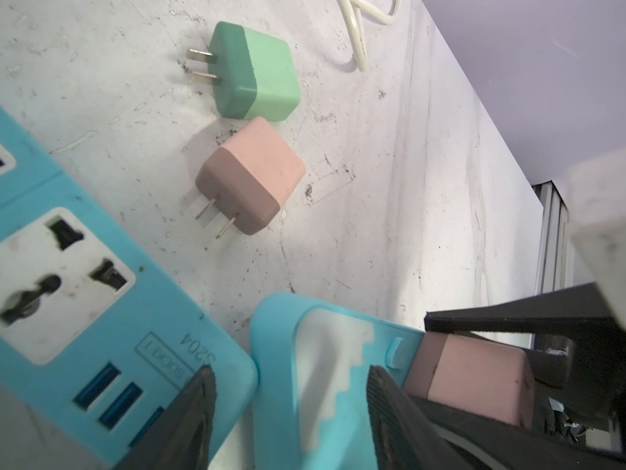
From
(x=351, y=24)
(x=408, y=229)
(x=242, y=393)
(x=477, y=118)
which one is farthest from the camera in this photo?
(x=477, y=118)

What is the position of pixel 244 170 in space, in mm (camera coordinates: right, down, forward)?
(-34, -29, 126)

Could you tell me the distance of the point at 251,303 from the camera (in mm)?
144

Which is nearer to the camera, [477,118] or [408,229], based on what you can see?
[408,229]

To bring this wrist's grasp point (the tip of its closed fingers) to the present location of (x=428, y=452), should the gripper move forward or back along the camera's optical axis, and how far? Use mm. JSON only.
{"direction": "back", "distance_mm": 32}

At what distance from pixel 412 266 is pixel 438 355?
0.306ft

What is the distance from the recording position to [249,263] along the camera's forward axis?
0.483ft

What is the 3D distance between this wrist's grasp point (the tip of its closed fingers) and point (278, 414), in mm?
19

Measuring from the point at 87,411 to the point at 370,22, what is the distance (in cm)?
33.7

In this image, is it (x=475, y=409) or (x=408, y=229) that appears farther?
(x=408, y=229)

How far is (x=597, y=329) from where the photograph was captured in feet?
0.37

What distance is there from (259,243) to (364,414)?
0.311 feet

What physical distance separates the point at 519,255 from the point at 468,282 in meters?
0.13

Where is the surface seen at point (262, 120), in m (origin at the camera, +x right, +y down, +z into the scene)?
(-0.027, -0.057, 0.139)

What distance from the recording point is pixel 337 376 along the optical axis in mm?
112

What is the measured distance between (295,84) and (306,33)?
0.08 m

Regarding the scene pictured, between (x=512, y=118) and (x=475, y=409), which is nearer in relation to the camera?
(x=475, y=409)

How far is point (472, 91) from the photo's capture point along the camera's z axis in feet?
1.23

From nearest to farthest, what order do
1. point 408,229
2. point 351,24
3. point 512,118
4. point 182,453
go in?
point 182,453
point 351,24
point 408,229
point 512,118

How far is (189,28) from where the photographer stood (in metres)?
0.15

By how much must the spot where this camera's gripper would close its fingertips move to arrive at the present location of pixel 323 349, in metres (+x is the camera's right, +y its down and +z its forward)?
(0.011, -0.006, 0.014)

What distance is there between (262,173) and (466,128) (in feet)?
1.04

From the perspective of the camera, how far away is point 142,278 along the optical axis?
0.09 m

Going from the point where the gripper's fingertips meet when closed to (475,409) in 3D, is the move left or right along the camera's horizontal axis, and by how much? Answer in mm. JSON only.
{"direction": "right", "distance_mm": 76}

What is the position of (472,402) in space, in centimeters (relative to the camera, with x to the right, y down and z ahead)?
(6.8, 6.7, 12.0)

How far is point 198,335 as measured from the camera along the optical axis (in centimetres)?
9.8

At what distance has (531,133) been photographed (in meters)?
0.44
